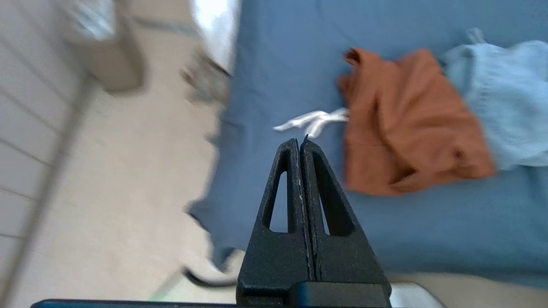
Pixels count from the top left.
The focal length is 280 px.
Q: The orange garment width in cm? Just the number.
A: 24.0
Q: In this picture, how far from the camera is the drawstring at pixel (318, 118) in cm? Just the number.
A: 54.1
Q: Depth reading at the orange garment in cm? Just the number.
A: 47.0
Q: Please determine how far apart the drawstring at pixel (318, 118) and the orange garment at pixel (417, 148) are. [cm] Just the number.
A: 18.2
